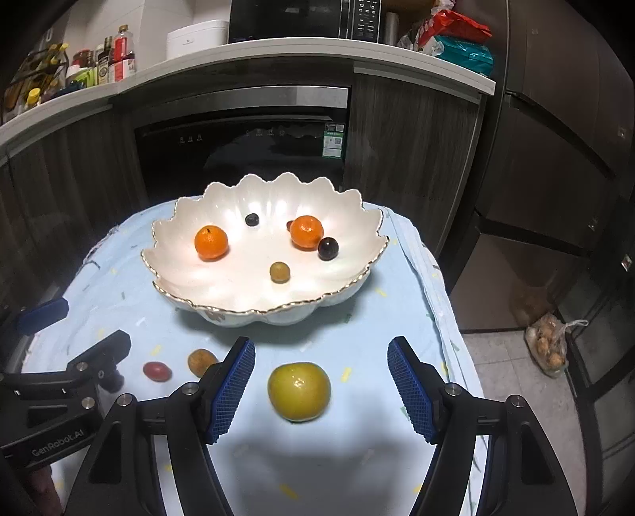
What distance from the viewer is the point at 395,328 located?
0.241m

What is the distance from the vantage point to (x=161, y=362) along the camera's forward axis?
0.181 meters

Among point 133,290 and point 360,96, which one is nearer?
point 133,290

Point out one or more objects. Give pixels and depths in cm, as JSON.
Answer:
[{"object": "white scalloped bowl", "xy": [191, 286], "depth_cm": 25.1}, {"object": "red tomato", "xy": [157, 371], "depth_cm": 17.3}, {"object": "small brown fruit", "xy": [201, 362], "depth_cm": 18.2}, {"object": "green apple", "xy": [299, 391], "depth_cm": 15.0}]

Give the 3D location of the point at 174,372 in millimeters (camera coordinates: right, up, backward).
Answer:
(-137, -94, -187)

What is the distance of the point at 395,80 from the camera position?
0.393 m

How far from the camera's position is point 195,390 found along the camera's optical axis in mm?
71

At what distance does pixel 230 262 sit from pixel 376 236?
7.16 inches

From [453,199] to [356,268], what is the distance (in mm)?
487

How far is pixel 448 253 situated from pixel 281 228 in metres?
0.528

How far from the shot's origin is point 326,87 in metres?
0.415

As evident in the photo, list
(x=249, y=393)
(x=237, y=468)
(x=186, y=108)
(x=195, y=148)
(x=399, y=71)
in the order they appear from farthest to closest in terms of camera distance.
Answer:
1. (x=195, y=148)
2. (x=186, y=108)
3. (x=399, y=71)
4. (x=249, y=393)
5. (x=237, y=468)

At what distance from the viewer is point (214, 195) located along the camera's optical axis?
339 millimetres

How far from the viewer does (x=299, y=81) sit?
41.0 cm

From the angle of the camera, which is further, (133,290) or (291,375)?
(133,290)

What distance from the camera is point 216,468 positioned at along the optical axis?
129 mm

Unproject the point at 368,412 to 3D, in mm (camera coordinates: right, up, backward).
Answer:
(38, -114, -175)

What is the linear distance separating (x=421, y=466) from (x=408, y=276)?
8.81 inches
